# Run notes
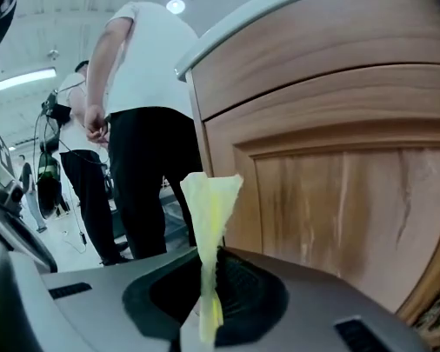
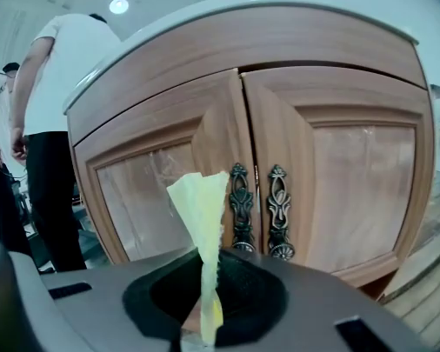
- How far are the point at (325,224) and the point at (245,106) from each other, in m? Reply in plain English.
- Measured point to point, the point at (325,224) and the point at (245,106) are 0.127 m apart.
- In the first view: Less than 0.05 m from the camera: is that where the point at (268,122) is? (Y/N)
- N.
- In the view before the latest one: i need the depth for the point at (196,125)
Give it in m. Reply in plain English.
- In camera coordinates, the point at (196,125) has a depth of 0.153 m.
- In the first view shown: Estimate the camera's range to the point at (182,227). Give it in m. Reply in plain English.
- Measured from the camera, the point at (182,227) is 0.896 m away.
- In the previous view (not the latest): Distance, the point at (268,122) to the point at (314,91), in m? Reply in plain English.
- distance from the point at (268,122) to the point at (314,91) is roughly 0.041 m
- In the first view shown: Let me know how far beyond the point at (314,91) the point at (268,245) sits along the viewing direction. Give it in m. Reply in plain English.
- Taking the point at (314,91) as the reference, the point at (268,245) is farther away by 0.057 m.
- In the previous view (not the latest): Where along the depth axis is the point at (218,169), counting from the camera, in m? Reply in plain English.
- Looking through the camera, the point at (218,169) is about 0.148 m away.
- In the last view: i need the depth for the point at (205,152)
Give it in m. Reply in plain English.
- Judging by eye, the point at (205,152) is 0.110 m from the camera.
